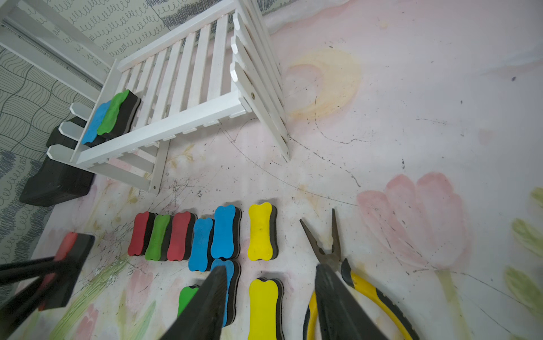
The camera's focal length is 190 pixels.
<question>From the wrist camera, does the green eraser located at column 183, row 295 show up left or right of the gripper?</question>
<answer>left</answer>
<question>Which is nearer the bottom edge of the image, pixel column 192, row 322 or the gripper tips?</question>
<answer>pixel column 192, row 322</answer>
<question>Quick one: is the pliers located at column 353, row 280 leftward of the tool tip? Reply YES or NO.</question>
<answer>NO</answer>
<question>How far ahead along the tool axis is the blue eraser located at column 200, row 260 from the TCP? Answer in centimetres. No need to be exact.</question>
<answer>approximately 13 centimetres</answer>
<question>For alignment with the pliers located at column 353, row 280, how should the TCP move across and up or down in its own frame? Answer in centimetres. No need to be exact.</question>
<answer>right by 9 centimetres, then down by 11 centimetres</answer>
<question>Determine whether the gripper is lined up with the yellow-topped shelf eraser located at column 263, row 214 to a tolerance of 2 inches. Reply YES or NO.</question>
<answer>NO</answer>
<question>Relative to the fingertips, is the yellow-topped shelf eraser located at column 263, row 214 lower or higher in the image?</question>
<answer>higher</answer>
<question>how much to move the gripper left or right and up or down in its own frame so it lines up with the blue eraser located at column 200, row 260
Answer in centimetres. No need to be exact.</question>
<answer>left by 10 centimetres, then down by 15 centimetres</answer>
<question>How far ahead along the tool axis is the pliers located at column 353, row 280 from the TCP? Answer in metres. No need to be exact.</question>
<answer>approximately 0.07 metres</answer>
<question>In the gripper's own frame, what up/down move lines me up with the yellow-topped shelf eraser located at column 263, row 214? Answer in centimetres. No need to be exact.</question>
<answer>down by 9 centimetres</answer>
